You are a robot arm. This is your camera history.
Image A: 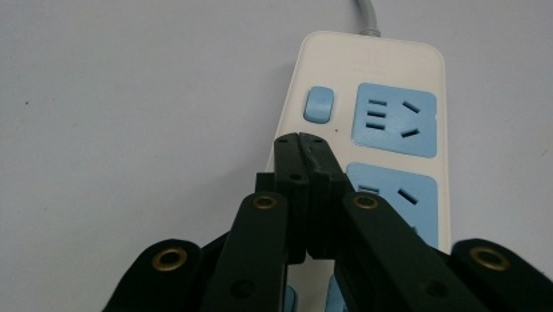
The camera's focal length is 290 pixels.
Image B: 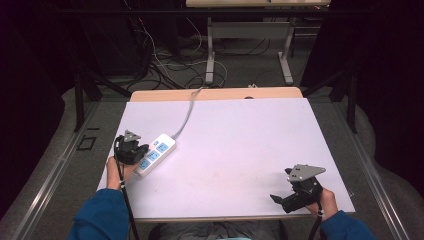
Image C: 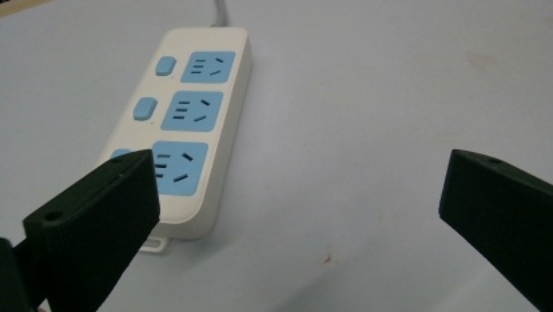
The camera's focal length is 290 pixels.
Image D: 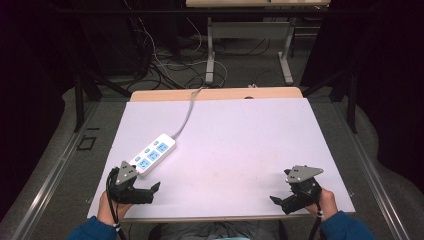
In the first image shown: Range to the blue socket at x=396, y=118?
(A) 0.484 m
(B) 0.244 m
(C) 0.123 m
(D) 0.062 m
C
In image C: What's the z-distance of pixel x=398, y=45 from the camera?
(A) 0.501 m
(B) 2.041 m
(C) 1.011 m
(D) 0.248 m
D
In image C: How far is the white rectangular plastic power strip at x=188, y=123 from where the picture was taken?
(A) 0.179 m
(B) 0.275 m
A
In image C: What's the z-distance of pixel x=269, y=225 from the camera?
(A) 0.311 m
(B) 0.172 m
B
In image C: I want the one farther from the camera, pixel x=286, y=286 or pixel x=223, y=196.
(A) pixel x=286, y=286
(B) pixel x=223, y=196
B
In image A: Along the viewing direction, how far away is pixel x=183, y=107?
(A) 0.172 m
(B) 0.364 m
A
